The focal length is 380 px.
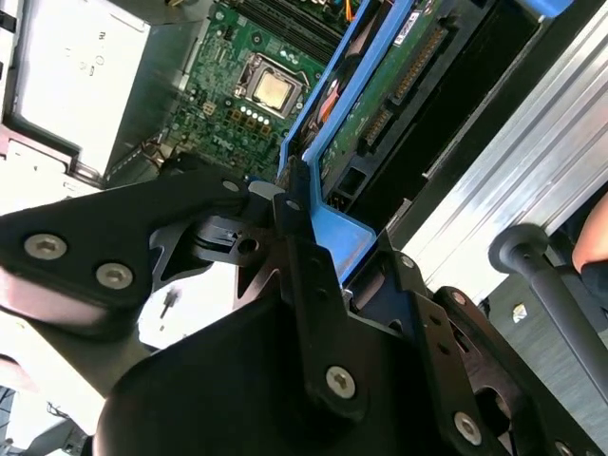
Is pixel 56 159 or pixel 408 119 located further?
pixel 56 159

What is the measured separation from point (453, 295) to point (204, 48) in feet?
1.26

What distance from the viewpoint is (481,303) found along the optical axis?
58.3 centimetres

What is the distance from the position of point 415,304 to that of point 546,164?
47.7 centimetres

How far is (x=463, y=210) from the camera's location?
506 millimetres

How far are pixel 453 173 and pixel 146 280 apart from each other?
277 mm

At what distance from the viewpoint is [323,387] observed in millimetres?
62

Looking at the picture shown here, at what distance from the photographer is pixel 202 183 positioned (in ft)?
0.34

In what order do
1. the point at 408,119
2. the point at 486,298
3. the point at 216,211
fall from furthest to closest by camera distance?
the point at 486,298 → the point at 408,119 → the point at 216,211

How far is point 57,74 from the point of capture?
0.917ft

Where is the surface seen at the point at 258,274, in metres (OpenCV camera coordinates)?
(-0.012, 0.013, 0.101)

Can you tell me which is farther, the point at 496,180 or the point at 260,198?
the point at 496,180

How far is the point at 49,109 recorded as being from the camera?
293mm

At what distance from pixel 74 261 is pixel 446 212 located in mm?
500

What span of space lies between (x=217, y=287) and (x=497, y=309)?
59.98 inches

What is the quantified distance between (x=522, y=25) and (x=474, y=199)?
1.390 feet

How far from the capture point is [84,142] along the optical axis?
306mm

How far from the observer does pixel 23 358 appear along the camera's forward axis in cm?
6.6

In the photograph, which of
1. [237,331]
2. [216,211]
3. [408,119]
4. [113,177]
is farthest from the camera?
[113,177]

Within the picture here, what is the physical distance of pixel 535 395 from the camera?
0.09 meters

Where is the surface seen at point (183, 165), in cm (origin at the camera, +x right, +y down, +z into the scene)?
(-12.2, -6.1, 38.4)

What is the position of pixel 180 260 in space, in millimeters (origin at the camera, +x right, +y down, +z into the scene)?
(-33, 9, 101)

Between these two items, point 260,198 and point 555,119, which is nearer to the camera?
point 260,198
